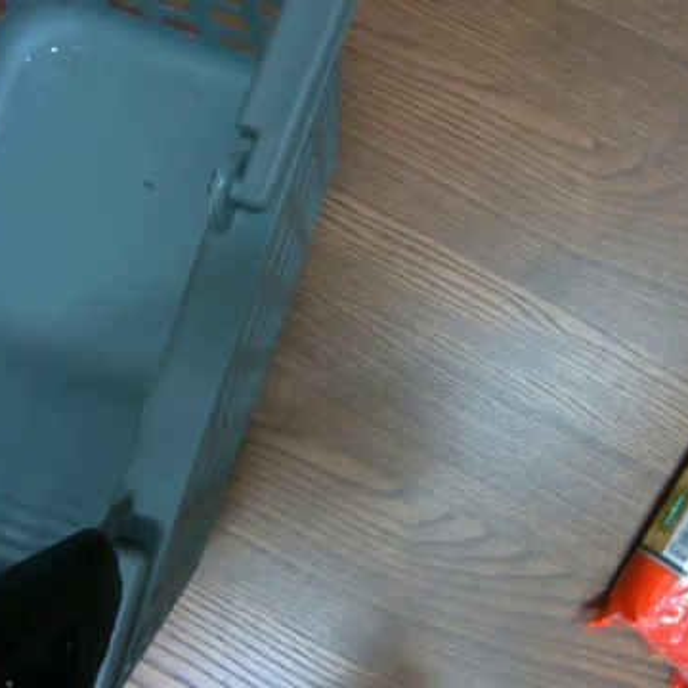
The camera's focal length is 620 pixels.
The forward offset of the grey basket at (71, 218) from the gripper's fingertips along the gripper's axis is 0.335 meters.
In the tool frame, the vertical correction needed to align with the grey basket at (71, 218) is 0.032 meters down.
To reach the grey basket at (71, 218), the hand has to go left.
